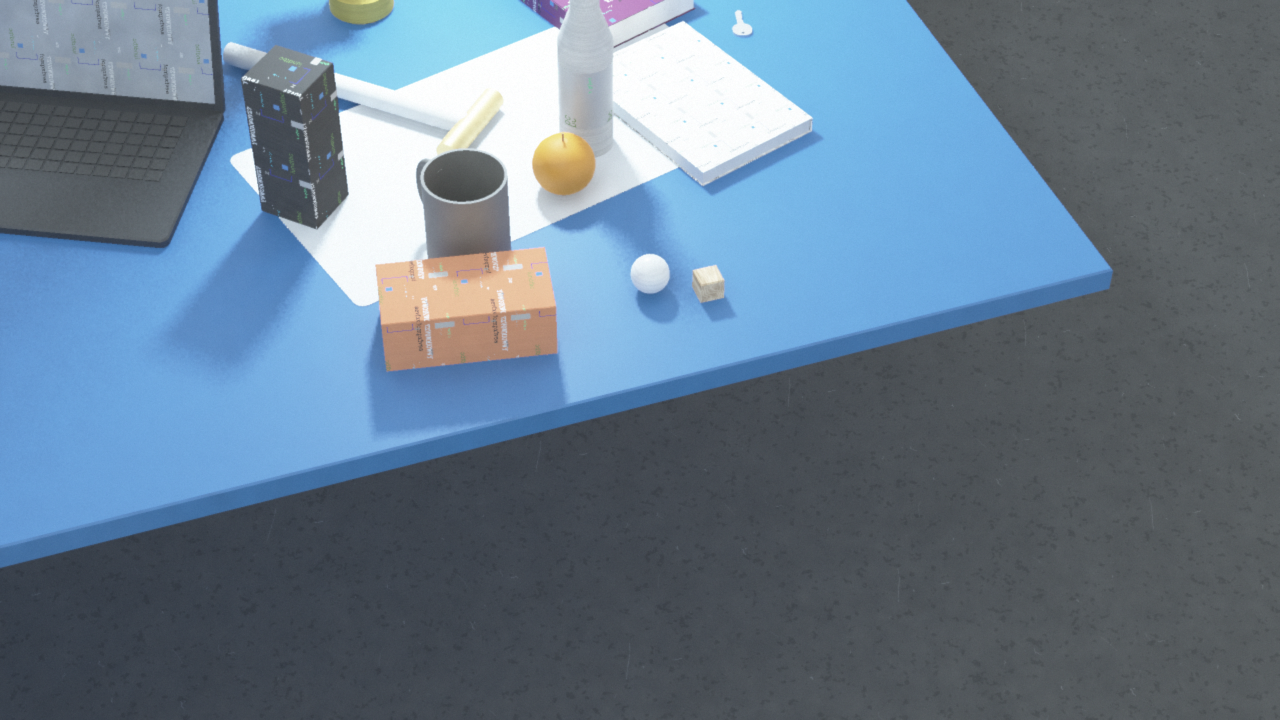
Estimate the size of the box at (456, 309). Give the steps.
Physical span ≈ 16.8 cm
Opposite edges: (381, 317), (554, 299)
Apparent span = √((554 − 381)² + (317 − 299)²) = 174 px
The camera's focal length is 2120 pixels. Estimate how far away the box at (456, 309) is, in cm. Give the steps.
Distance from the camera = focal length × physical span / apparent span = 2120 × 16.8 / 174 = 204.7 cm
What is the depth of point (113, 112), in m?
2.35
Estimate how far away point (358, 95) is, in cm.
236.7
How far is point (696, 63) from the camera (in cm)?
241.1
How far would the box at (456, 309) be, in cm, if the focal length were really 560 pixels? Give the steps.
Distance from the camera = focal length × physical span / apparent span = 560 × 16.8 / 174 = 54.1 cm
